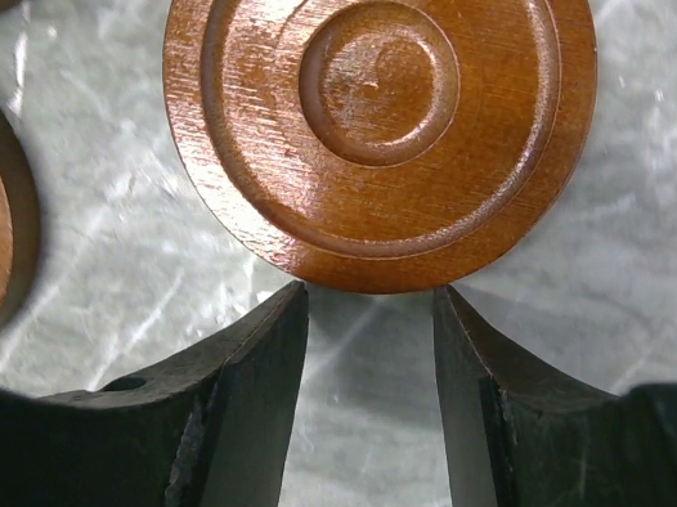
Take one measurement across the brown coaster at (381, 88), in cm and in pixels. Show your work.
Actual size ≈ 10.6 cm
Edges: (169, 110), (591, 110)
Size in pixels = 591 − 169 = 422 px
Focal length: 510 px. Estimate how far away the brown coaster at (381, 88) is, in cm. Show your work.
Depth = focal length × actual size / size in pixels = 510 × 10.6 / 422 = 12.8 cm
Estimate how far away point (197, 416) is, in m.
0.068
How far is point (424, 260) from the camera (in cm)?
13.3
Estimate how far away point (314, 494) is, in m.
0.172
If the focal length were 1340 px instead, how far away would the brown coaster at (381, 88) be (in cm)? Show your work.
Depth = focal length × actual size / size in pixels = 1340 × 10.6 / 422 = 33.7 cm
